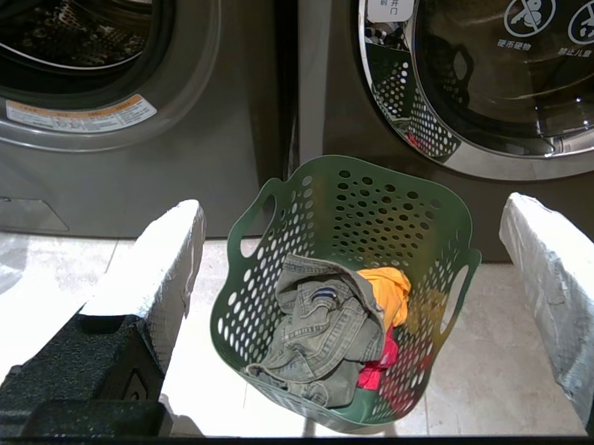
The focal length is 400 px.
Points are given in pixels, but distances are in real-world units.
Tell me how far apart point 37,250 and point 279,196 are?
0.65 m

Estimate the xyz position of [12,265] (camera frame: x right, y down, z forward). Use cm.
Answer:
(-62.2, 9.4, 90.4)

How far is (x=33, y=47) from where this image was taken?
734 millimetres

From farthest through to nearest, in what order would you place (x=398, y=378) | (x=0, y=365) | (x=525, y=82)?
(x=0, y=365), (x=398, y=378), (x=525, y=82)

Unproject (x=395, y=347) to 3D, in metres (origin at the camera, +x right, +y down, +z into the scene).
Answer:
(0.179, 0.227, 0.714)

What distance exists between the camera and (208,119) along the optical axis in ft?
2.12

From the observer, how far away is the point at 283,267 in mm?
692

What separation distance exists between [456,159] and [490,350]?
423mm

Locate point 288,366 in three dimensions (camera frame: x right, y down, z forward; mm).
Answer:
(-14, 240, 666)

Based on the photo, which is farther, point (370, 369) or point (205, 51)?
point (370, 369)

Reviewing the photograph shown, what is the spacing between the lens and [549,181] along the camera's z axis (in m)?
0.65

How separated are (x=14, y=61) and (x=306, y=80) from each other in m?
0.50

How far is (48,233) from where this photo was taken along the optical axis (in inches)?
36.44

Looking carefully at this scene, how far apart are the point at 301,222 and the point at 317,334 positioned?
0.20 metres

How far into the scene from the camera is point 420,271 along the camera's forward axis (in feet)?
2.48

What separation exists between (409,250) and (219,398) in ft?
1.48

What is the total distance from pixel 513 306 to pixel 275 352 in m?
0.53

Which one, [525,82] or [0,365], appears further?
[0,365]

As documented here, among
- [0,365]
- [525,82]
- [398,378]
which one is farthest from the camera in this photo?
[0,365]

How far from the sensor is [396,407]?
53.7 centimetres

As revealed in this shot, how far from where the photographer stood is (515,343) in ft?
2.60

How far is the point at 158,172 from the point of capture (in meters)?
0.75
